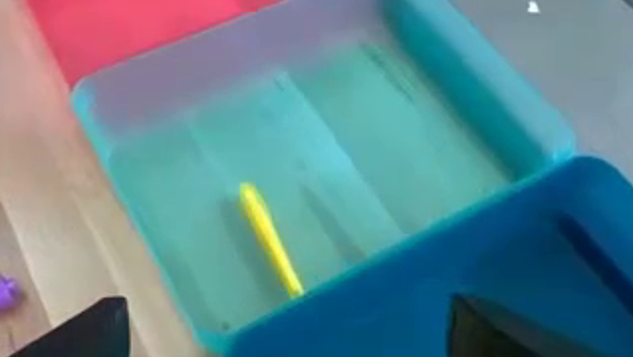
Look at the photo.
The depth at the yellow marker at <268, 240> is 39.7 cm.
From the viewpoint of this photo, the green bin at <463, 74> is 46.3 cm away.
Relative to the camera, the blue bin at <582, 300> sits at a depth of 41.3 cm.
The camera sees pixel <264, 235> at a depth of 40.0 cm.
Pixel <38, 116> is at a depth of 43.9 cm.
